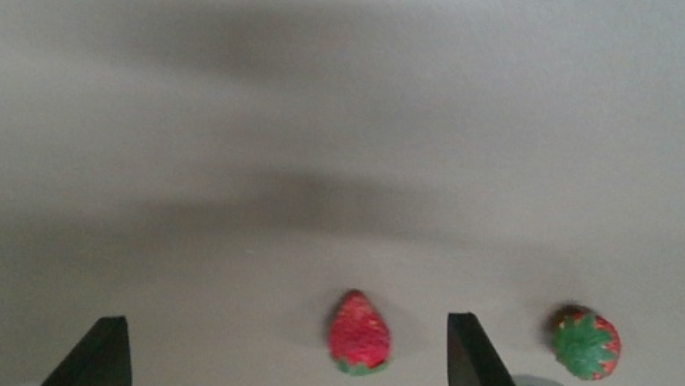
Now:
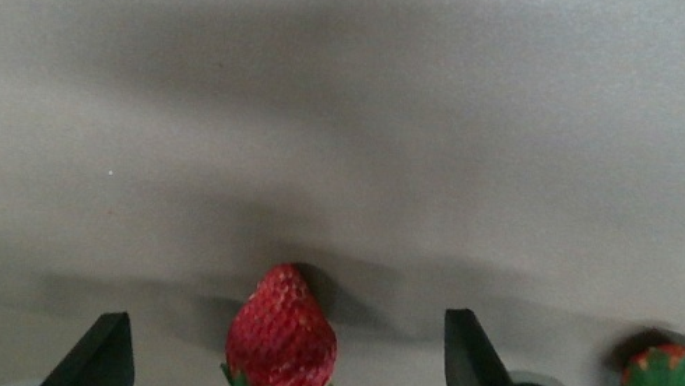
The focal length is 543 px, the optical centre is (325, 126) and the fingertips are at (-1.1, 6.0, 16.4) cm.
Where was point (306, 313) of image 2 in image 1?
[375, 321]
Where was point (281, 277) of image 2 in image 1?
[356, 300]
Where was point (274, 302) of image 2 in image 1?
[357, 316]
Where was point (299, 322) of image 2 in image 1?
[372, 326]
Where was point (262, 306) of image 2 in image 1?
[350, 320]
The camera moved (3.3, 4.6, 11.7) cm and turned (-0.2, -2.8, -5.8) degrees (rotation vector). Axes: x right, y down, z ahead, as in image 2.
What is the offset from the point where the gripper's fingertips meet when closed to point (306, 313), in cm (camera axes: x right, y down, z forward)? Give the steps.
Match in image 1: (375, 321)
Lens distortion: small
With the camera's turn undone = (375, 321) rotated by (0.2, 2.8, 5.8) degrees = (382, 325)
Disparity in x = 382 - 306 = 76 px
Pixels from centre = 382 - 325 = 57 px
Depth = (focal length · move right - pixels from centre · move ahead) / disparity = (543 · 3.3 - 57 · 11.7) / 76 = (1791.9 - 666.9) / 76 = 1125 / 76 = 14.8 cm
Right of the camera = (x - centre x) · depth / focal length = (306 - 325) · 14.8 / 543 = -0.5 cm
Down from the camera = (y - centre y) · depth / focal length = (313 - 126) · 14.8 / 543 = 5.1 cm
From the fingertips = (right, down, depth) - fingertips = (-0.5, 5.1, 14.8) - (-1.1, 6.0, 16.4) = (0.6, -0.9, -1.6) cm
Between the fingers? maybe
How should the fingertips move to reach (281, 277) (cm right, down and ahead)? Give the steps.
Match in image 1: (356, 300)
Lens distortion: small
With the camera's turn undone = (356, 300) rotated by (0.2, 2.8, 5.8) degrees = (365, 302)
Disparity in x = 365 - 281 = 84 px
Pixels from centre = 365 - 325 = 40 px
Depth = (focal length · move right - pixels from centre · move ahead) / disparity = (543 · 3.3 - 40 · 11.7) / 84 = (1791.9 - 468) / 84 = 1323.9 / 84 = 15.8 cm
Right of the camera = (x - centre x) · depth / focal length = (281 - 325) · 15.8 / 543 = -1.3 cm
Down from the camera = (y - centre y) · depth / focal length = (277 - 126) · 15.8 / 543 = 4.4 cm
From the fingertips = (right, down, depth) - fingertips = (-1.3, 4.4, 15.8) - (-1.1, 6.0, 16.4) = (-0.2, -1.6, -0.6) cm
Between the fingers? maybe
